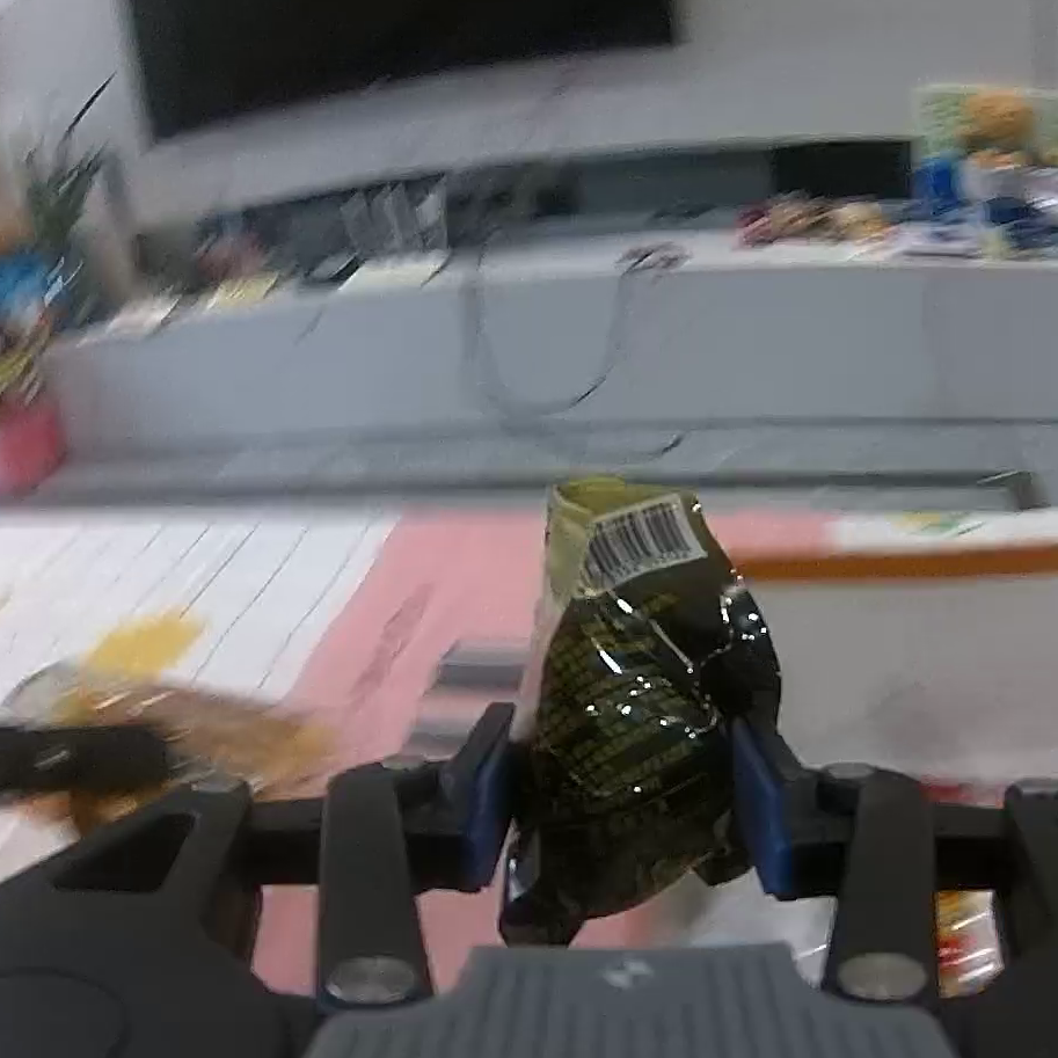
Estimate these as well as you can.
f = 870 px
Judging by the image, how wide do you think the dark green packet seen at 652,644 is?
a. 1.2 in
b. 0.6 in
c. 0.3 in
a
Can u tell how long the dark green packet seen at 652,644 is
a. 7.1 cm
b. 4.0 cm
a
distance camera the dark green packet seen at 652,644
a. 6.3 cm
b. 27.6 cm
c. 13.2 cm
c
